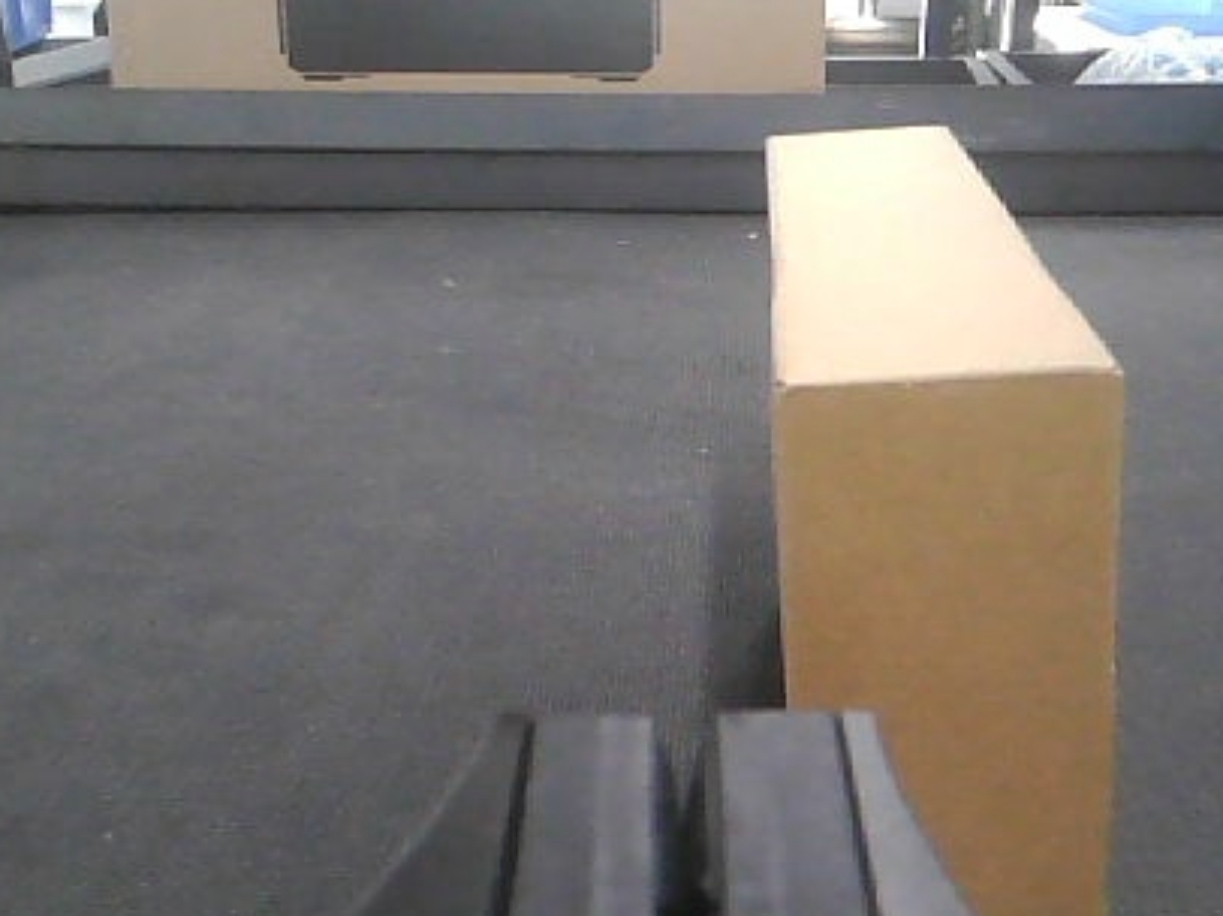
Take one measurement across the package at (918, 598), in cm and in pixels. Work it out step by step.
Actual size ~ 5.4 cm
Endpoints: (780, 600), (1112, 596)
Size in the image = sqrt((1112 - 780)**2 + (600 - 596)**2) = 332 px
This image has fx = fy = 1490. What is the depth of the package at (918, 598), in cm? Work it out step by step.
Distance = focal length * actual size / size in the image = 1490 * 5.4 / 332 = 24.2 cm
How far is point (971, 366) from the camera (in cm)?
23.4
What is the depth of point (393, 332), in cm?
75.4
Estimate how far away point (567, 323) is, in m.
0.757
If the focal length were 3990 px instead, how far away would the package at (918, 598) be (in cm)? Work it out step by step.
Distance = focal length * actual size / size in the image = 3990 * 5.4 / 332 = 64.9 cm
